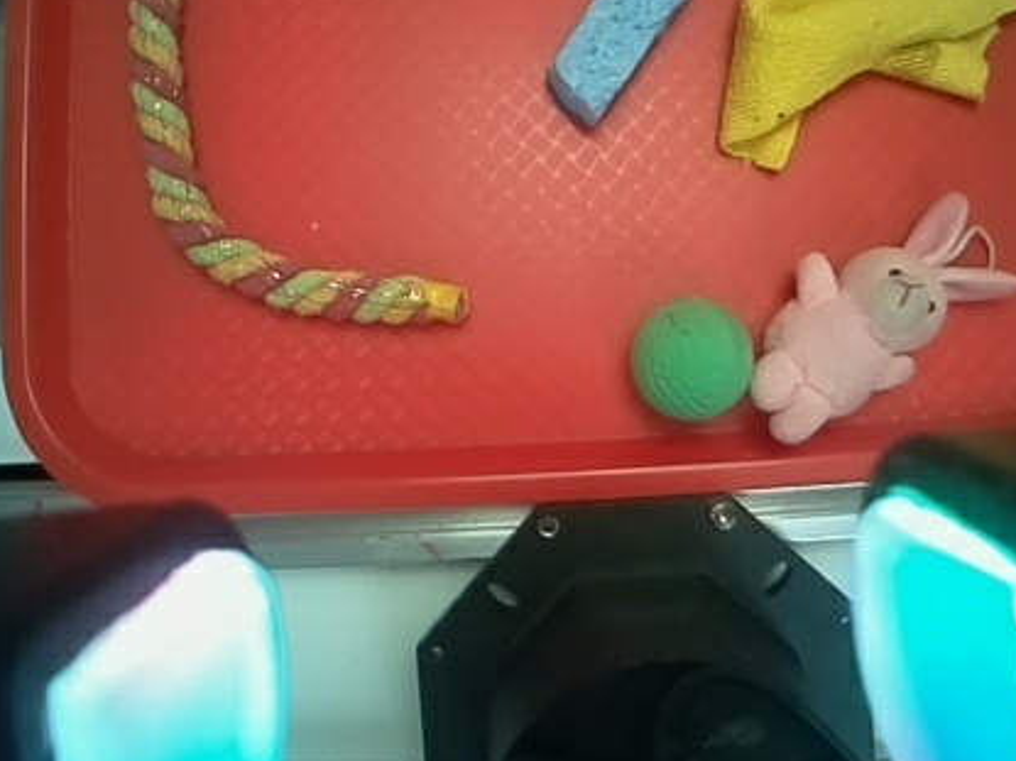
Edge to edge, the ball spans 0.038 m.
